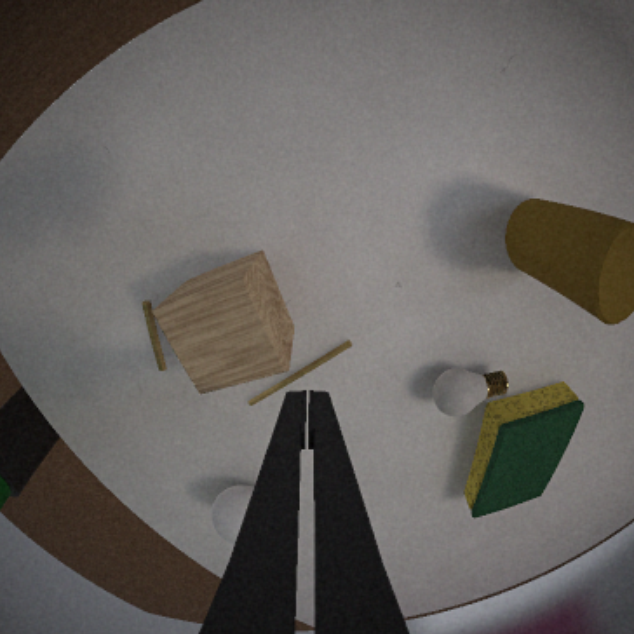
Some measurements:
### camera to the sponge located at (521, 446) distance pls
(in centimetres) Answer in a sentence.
It's roughly 13.0 cm from the lens.

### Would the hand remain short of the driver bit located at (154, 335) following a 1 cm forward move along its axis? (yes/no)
Yes

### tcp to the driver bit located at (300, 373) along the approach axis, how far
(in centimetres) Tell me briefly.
Around 3.4 cm forward.

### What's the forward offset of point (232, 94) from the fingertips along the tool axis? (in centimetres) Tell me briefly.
3.3 cm.

